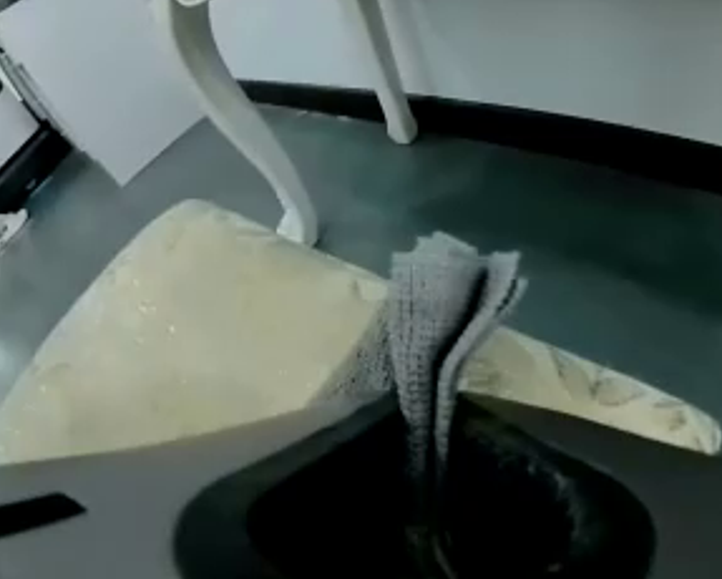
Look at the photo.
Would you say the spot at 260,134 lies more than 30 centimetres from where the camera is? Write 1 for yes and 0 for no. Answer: 1
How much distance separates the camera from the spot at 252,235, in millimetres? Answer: That's 211 millimetres.
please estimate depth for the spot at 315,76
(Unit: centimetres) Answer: It's 103.4 centimetres away.
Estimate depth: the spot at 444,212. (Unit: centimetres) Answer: That's 75.3 centimetres.
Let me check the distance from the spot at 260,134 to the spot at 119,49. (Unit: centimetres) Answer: approx 113.2 centimetres
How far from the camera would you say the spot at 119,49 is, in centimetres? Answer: It's roughly 116.7 centimetres from the lens.
